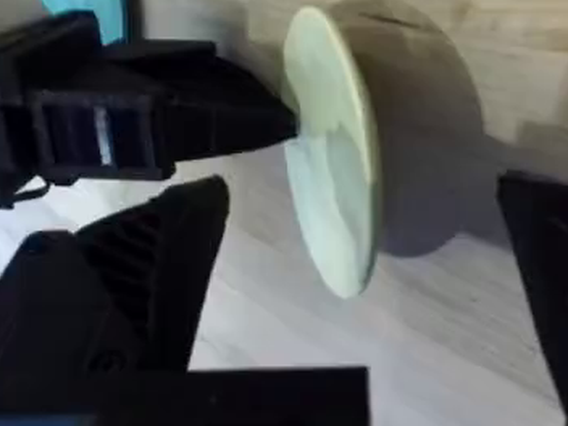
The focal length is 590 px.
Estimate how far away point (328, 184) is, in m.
0.24
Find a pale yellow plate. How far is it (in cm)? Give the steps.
Pixel: (331, 154)
Endpoints: (316, 9), (347, 296)
Apparent span = √((347 - 316)² + (296 - 9)²) = 289 px
Real span ≈ 10.8 cm
Distance from the camera = focal length · real span / apparent span = 590 · 10.8 / 289 = 22.0 cm
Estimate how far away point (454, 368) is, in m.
0.26
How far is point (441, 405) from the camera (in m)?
0.27
